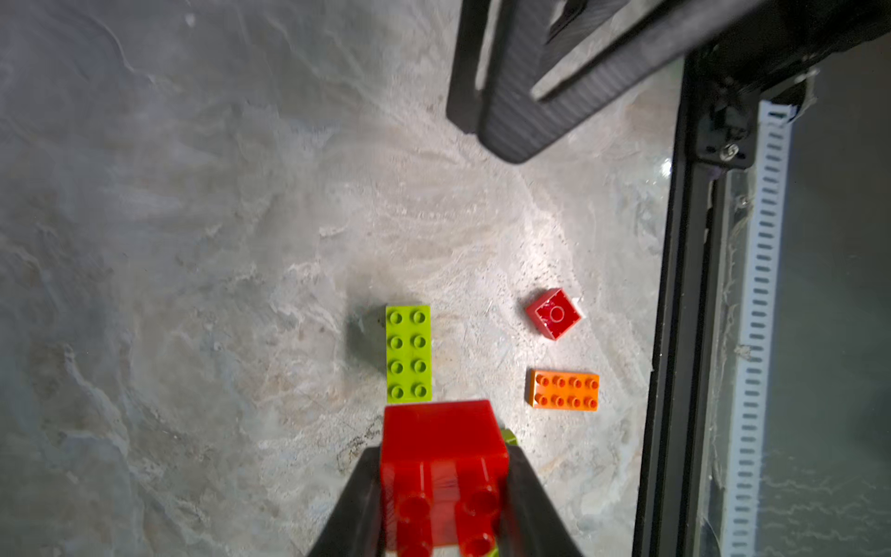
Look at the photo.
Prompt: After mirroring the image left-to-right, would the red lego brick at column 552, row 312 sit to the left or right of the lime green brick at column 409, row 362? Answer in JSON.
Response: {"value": "left"}

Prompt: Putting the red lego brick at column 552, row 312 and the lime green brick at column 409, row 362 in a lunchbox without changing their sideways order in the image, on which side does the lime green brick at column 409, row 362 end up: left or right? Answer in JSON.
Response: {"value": "left"}

